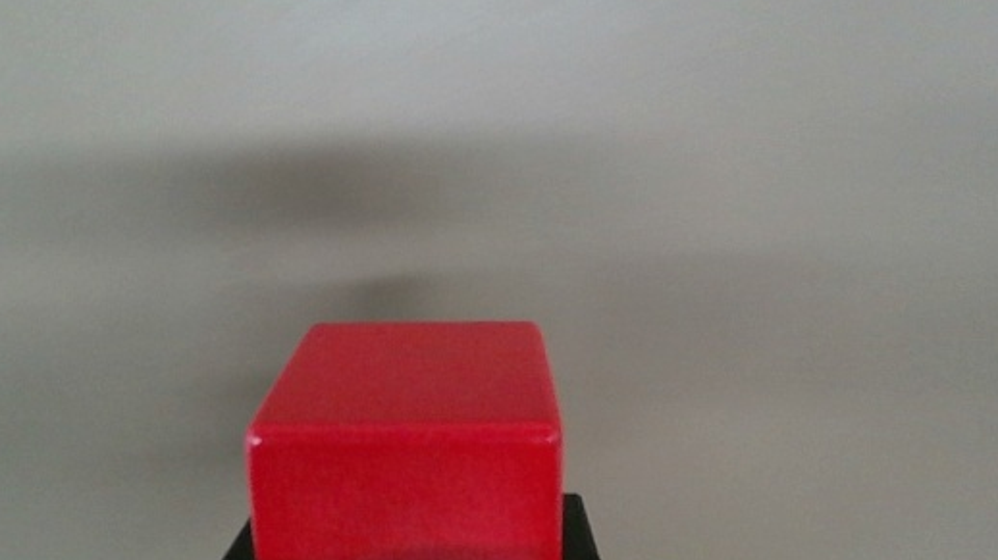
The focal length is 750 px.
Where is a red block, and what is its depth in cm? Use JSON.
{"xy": [405, 441], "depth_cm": 12.1}
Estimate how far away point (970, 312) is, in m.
0.287
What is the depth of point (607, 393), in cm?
27.7
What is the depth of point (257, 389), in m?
0.261
